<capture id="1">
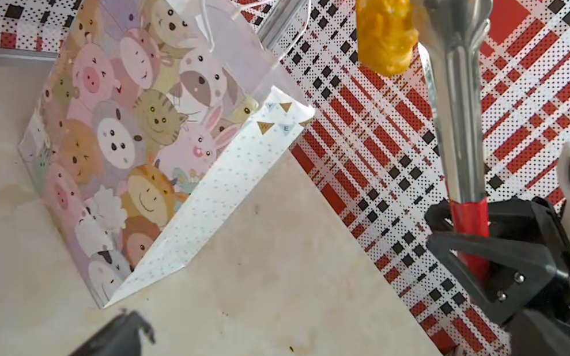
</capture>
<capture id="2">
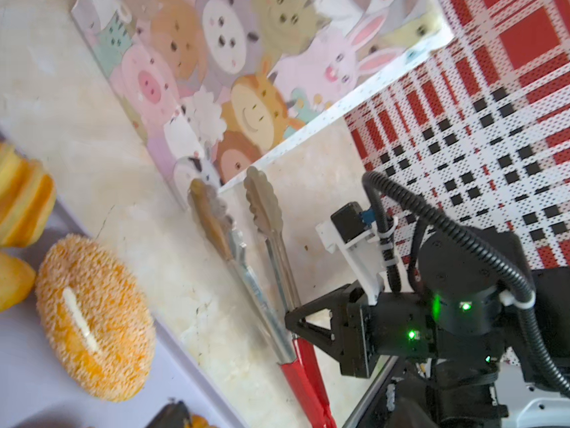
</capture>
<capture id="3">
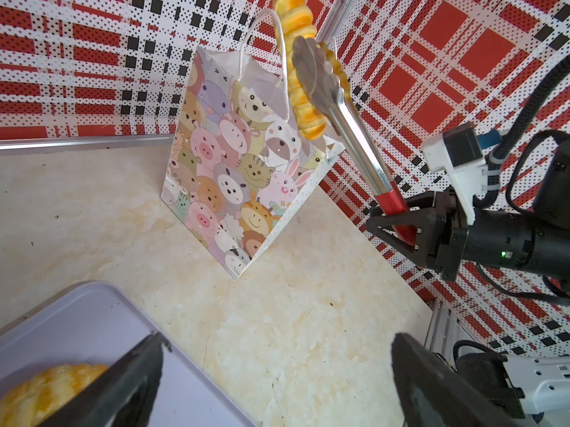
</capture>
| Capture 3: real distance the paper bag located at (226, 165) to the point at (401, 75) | 567 mm. |
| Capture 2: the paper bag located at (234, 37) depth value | 268 mm. |
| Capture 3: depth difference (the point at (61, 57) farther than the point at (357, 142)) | 107 mm. |
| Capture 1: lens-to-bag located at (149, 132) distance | 358 mm. |
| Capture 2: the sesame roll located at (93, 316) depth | 214 mm. |
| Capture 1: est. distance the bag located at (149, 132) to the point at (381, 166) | 558 mm. |
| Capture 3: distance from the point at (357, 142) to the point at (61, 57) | 482 mm. |
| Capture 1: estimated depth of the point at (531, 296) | 264 mm. |
